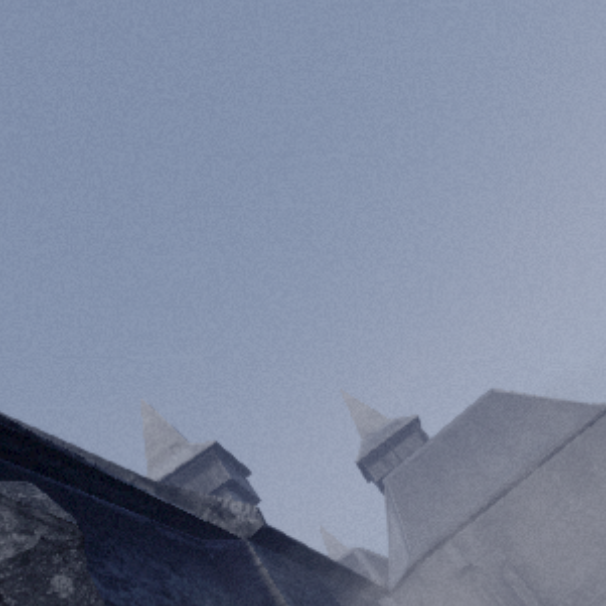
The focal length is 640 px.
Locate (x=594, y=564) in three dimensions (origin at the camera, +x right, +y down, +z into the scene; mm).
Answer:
(11073, 9960, 22325)

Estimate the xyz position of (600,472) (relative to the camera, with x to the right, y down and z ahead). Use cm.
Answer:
(1165, 669, 2357)

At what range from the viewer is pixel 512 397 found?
28.4 meters

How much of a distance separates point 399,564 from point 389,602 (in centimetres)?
404

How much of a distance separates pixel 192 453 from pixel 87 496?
1793 centimetres

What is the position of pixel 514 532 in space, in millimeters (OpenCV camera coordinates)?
(8452, 9230, 23927)

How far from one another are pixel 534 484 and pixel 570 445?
82.5 inches

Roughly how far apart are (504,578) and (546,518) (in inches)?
121

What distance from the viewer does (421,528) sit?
1029 inches

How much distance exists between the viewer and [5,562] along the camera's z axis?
3018 millimetres

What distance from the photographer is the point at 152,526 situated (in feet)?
29.1

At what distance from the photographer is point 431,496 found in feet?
89.2

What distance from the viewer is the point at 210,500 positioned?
35.4 feet

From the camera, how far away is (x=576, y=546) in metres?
22.8

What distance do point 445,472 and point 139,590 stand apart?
74.8ft

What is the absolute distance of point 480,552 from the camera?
24132mm

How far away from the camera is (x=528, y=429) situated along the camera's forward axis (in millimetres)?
26325

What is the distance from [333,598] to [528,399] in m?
17.1
